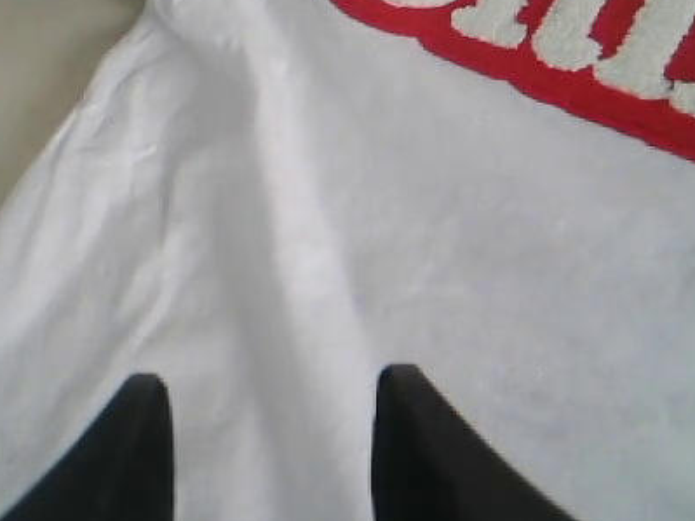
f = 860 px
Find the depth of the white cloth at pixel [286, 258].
30.2 centimetres
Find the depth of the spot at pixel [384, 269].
29.3 centimetres
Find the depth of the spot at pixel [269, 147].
31.5 centimetres
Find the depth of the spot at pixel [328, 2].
32.4 centimetres
